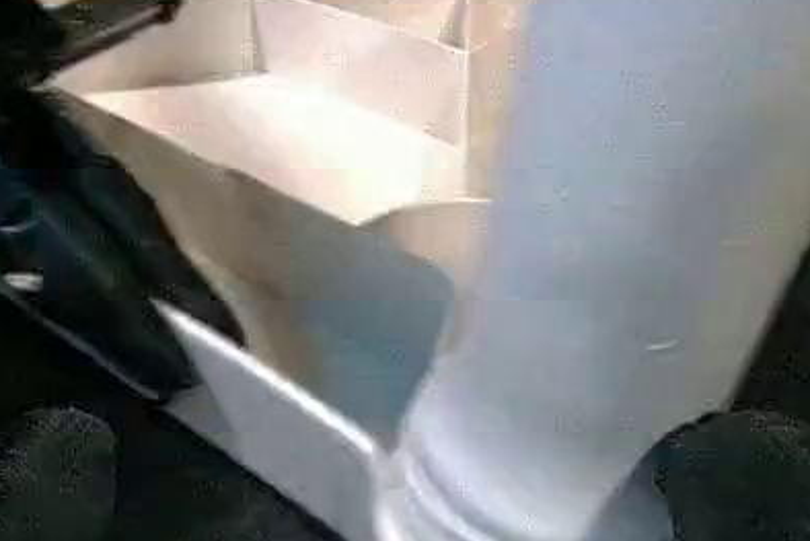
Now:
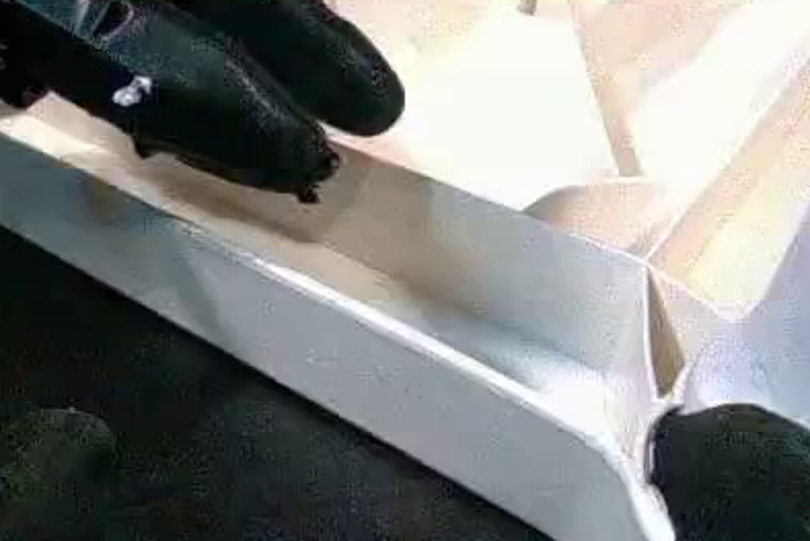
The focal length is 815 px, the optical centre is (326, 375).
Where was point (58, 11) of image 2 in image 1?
moved
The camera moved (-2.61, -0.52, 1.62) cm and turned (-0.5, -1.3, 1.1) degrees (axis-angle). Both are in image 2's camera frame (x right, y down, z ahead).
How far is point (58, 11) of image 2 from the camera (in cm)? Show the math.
Match in image 1: it moved, so can't triangulate
Depth by eye ≈ 17.6 cm
